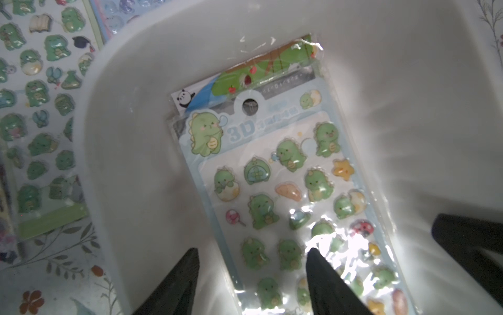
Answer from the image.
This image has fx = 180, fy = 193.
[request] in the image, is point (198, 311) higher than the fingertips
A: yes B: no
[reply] B
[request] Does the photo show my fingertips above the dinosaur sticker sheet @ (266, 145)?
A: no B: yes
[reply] A
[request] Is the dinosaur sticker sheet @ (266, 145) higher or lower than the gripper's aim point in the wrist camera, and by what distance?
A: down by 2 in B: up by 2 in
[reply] B
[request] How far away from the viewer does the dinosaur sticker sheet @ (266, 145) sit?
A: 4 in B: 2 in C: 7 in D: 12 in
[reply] A
